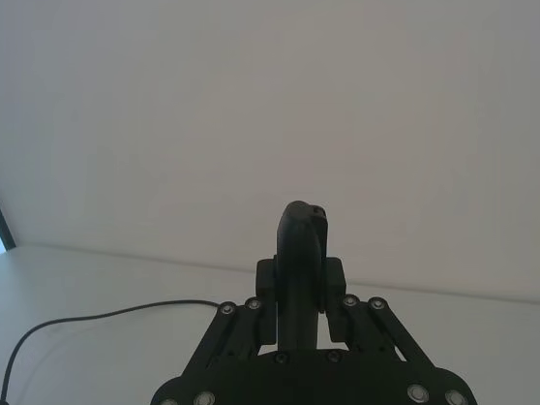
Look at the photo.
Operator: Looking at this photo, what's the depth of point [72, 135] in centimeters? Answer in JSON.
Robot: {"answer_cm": 67.2}
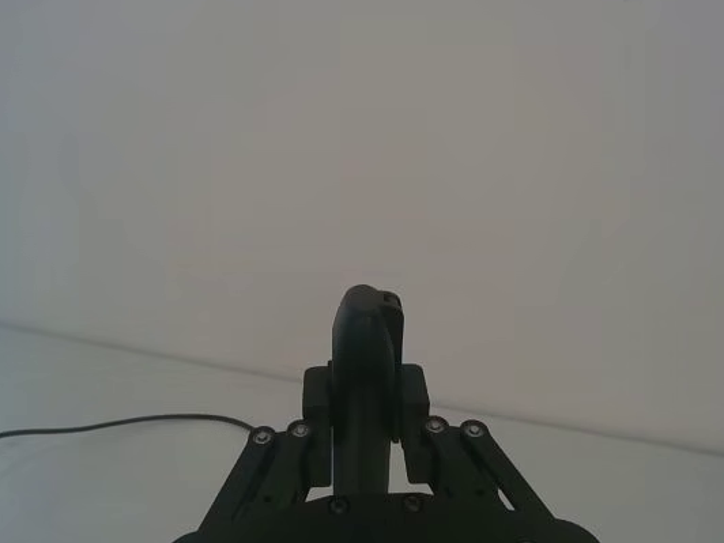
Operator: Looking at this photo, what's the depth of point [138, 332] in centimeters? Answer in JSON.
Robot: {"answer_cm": 68.3}
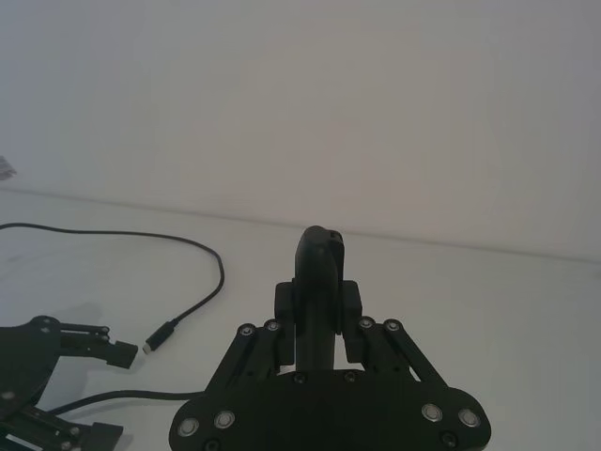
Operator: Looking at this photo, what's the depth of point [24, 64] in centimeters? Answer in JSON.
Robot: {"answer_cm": 57.7}
